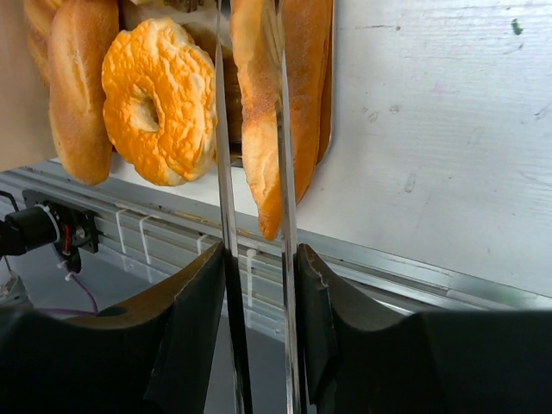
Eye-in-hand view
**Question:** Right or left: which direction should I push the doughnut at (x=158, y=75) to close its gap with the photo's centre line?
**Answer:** Right.

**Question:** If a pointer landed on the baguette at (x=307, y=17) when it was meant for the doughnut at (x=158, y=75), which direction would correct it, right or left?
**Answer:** Left.

